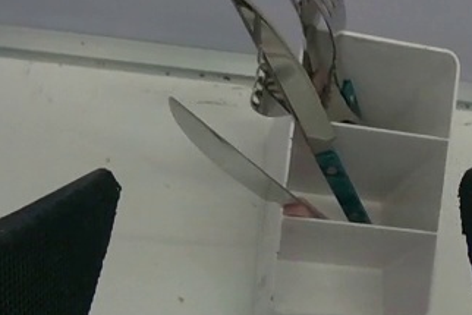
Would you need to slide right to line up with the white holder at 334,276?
Yes

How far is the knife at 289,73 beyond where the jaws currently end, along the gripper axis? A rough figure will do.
13 cm

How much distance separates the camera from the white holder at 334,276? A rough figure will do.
40 cm

